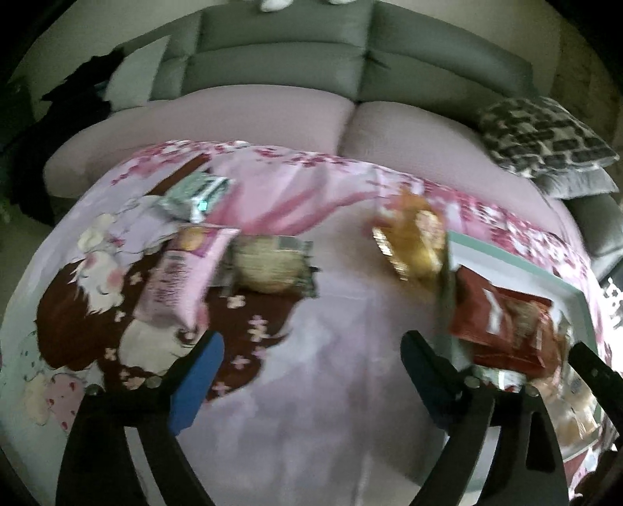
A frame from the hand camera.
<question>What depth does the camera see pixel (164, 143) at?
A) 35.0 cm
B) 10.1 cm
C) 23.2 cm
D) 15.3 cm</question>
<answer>A) 35.0 cm</answer>
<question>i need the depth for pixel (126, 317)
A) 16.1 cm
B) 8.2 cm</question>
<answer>A) 16.1 cm</answer>
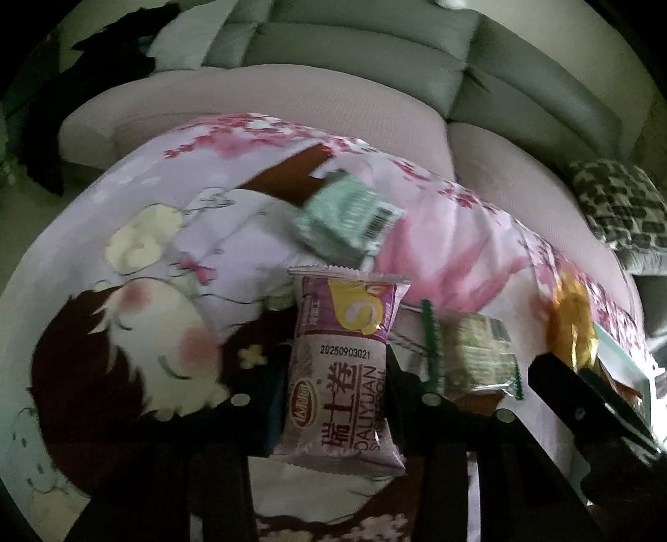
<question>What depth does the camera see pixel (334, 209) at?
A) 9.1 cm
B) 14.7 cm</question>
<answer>B) 14.7 cm</answer>
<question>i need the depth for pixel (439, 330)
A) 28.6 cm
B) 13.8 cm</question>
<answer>B) 13.8 cm</answer>
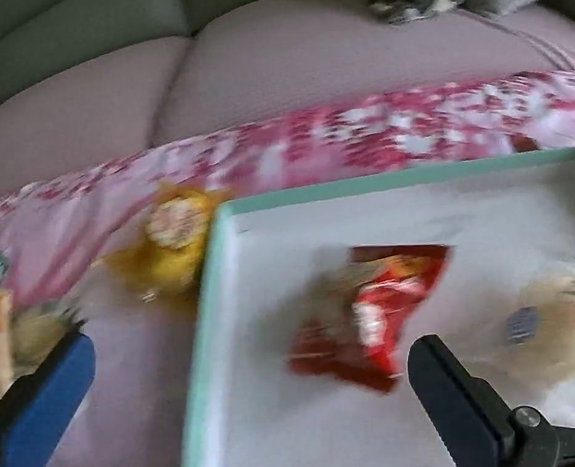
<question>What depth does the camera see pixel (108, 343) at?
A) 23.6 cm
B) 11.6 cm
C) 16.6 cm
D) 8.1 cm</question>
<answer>A) 23.6 cm</answer>
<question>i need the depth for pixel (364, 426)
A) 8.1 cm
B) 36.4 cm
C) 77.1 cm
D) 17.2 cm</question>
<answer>D) 17.2 cm</answer>
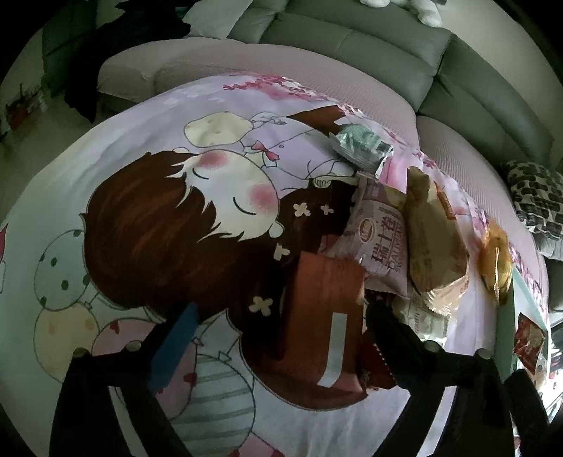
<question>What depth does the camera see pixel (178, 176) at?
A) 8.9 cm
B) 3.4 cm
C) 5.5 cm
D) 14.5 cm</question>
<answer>D) 14.5 cm</answer>
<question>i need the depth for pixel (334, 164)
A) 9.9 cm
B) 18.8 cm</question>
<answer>B) 18.8 cm</answer>
